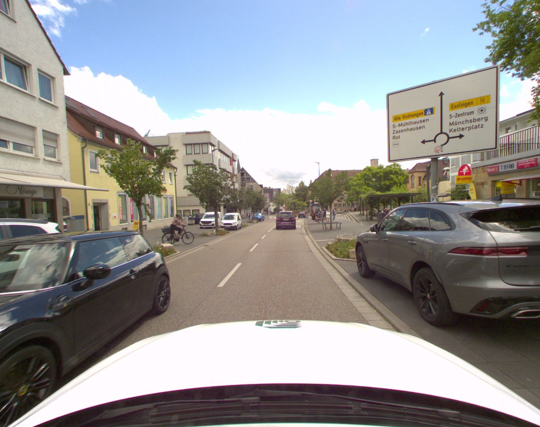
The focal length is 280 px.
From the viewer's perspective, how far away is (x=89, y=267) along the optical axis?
3.53 m

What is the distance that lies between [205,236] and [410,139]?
1573cm

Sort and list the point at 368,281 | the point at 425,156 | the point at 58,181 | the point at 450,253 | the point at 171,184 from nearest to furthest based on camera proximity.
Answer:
the point at 450,253 → the point at 368,281 → the point at 425,156 → the point at 58,181 → the point at 171,184

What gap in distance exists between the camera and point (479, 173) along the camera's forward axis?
47.0 feet

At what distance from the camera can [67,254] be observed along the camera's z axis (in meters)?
4.00

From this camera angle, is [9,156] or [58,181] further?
[58,181]

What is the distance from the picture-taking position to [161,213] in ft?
109

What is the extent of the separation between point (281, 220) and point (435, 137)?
61.5ft

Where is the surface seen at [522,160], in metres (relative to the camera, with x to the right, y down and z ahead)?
(10.30, -2.13, 11.12)

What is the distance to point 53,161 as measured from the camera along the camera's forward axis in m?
13.1

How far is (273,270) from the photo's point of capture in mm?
7629

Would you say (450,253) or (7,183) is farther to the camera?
(7,183)

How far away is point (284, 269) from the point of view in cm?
785

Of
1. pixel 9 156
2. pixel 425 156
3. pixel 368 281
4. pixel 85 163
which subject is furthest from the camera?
pixel 85 163

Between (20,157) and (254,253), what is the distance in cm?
1031

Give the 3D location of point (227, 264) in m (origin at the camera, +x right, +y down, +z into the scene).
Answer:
(-1.34, 1.60, 8.82)

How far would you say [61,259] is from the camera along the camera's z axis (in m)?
3.96

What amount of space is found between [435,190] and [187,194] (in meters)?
50.2

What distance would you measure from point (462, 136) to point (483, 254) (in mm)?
5346

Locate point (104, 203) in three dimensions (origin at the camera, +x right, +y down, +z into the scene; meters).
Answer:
(-13.60, -0.79, 23.14)

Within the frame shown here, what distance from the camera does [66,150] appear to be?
1402 centimetres

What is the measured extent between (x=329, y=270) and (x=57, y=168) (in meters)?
13.7

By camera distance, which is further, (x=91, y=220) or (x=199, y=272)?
(x=91, y=220)
